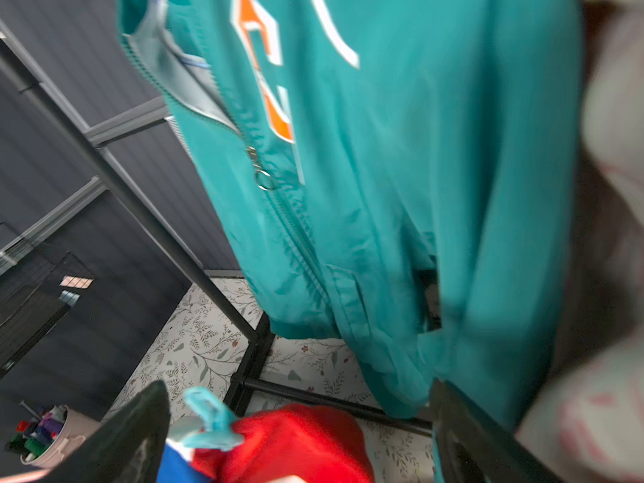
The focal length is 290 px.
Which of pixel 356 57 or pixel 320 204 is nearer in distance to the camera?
pixel 356 57

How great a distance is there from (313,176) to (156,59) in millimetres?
187

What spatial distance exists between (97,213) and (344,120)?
805mm

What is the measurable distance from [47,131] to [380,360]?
824mm

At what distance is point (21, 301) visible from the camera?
510 millimetres

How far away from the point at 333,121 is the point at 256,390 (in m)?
0.523

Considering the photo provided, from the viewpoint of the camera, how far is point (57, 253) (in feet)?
1.981

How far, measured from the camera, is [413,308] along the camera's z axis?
0.705ft

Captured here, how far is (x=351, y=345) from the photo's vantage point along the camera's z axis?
1.111ft

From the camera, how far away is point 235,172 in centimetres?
29.8

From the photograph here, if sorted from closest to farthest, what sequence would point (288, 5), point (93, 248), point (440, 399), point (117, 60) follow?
point (440, 399) < point (288, 5) < point (117, 60) < point (93, 248)

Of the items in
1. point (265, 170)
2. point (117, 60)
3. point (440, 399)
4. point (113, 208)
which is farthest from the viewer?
point (113, 208)

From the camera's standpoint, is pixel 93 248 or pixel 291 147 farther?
pixel 93 248

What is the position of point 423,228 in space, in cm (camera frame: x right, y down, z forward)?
(5.4, -0.7, 15.9)

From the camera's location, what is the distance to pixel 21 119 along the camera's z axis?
1.854 ft

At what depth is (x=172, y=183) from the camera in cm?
69.7

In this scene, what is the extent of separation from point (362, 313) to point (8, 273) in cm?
71.1

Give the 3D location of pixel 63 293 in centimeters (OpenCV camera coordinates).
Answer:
(-51.8, 9.8, 54.0)

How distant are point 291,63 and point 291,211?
16.7 centimetres

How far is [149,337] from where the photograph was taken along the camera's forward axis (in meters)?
0.806

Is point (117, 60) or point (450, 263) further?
point (117, 60)

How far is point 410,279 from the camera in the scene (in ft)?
0.638

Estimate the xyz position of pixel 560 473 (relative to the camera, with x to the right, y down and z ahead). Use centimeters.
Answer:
(7.8, 7.1, 10.1)
